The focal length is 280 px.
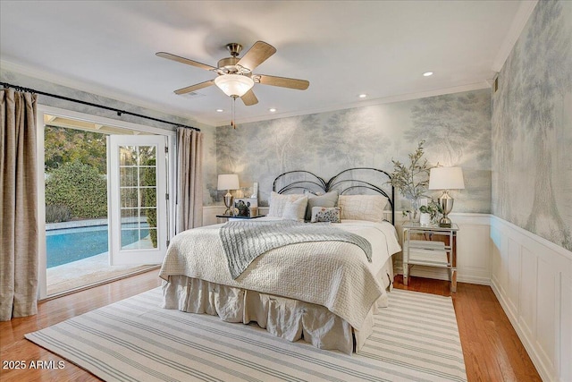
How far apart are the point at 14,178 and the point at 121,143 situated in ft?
5.88

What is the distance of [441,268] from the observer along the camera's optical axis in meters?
3.77

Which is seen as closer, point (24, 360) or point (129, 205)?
point (24, 360)

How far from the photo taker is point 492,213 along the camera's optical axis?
3477mm

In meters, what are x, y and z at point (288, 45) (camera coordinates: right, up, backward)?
(0.02, 1.33, -2.56)

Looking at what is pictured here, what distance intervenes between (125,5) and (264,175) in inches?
133

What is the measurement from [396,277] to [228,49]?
3493 mm

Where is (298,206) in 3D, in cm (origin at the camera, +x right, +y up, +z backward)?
(17, -21, -392)

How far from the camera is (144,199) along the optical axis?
4.61 m

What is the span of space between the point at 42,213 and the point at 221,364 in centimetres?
273

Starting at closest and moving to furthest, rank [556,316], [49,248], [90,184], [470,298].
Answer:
[556,316], [470,298], [49,248], [90,184]

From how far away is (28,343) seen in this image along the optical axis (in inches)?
88.4

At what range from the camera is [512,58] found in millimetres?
2531

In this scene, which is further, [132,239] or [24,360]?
[132,239]

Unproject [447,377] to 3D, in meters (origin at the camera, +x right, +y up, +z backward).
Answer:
(1.02, -1.18, -1.78)

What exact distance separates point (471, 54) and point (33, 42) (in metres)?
4.07

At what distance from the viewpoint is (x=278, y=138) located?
4.99 meters

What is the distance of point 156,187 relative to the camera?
4.65m

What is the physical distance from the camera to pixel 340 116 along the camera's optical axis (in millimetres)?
4438

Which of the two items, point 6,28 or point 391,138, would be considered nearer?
point 6,28

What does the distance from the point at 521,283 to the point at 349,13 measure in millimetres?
2551

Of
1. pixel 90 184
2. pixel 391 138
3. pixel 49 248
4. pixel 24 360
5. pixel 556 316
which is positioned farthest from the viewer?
pixel 90 184

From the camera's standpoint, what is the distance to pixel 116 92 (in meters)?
3.79
